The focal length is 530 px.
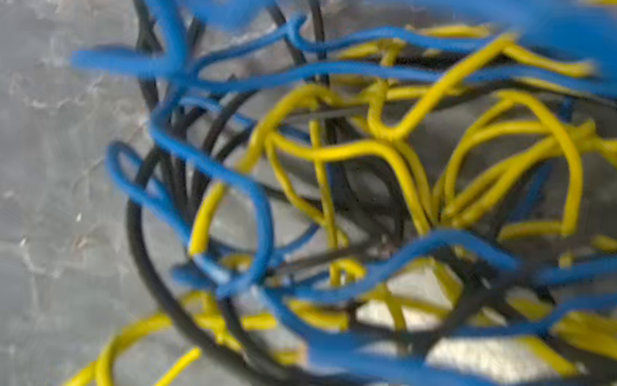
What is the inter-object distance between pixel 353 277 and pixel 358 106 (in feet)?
0.15

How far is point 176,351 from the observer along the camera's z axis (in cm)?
21.3

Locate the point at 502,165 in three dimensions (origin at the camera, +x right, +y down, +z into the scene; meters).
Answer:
(0.048, -0.006, 0.127)

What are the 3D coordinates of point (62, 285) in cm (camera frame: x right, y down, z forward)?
(-8.7, 3.2, 24.6)

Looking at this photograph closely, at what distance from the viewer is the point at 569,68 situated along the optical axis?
10.8cm

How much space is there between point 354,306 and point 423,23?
0.252ft

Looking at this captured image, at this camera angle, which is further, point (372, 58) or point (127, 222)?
point (127, 222)

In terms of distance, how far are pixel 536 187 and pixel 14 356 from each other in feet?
0.74

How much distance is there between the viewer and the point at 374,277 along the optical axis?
13.9cm

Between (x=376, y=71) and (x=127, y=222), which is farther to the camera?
(x=127, y=222)

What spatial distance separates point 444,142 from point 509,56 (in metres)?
0.03

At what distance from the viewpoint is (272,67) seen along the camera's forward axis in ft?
0.57

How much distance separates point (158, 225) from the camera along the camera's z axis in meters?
0.21

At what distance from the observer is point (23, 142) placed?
252 millimetres

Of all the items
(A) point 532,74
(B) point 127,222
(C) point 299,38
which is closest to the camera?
(A) point 532,74

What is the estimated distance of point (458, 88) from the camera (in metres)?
0.13

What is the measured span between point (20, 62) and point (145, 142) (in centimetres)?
7.1

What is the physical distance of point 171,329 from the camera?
0.21 m

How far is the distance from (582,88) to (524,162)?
22 mm

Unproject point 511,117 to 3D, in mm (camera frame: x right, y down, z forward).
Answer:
(51, -18, 128)

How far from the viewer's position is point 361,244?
0.15 metres

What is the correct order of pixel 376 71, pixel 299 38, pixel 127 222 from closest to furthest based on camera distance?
pixel 376 71 < pixel 299 38 < pixel 127 222

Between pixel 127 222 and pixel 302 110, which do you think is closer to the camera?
pixel 302 110
